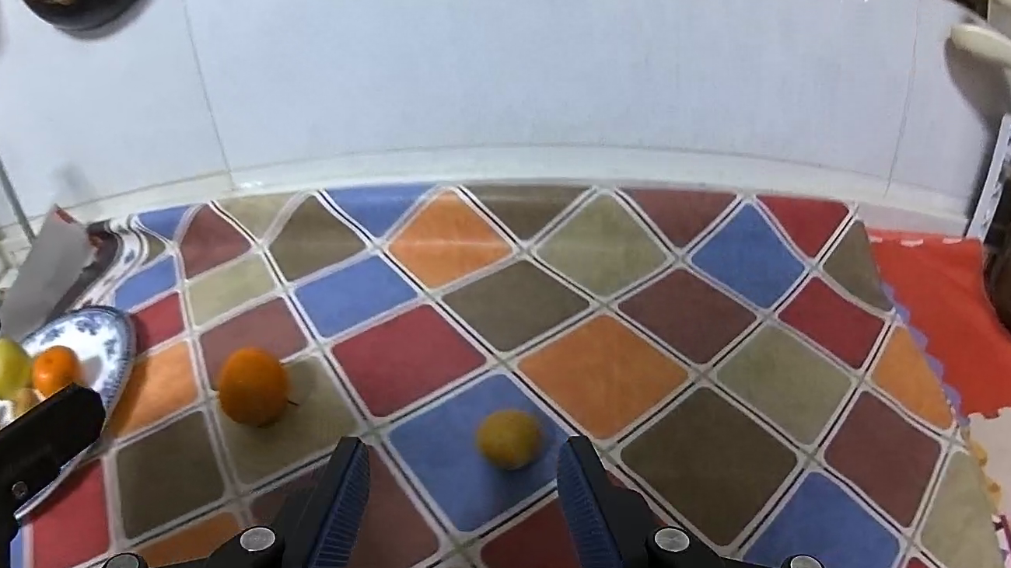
(1) Do you know how wide the yellow-green fruit at (510, 434) is?
Solution: 2.7 cm
(2) Which is at a greater distance from the camera, the yellow-green fruit at (510, 434) or the plate at (99, 336)?
Solution: The plate
(3) Based on this photo, what's the distance between the yellow-green fruit at (510, 434) and the plate at (99, 336)?
Solution: 32.4 cm
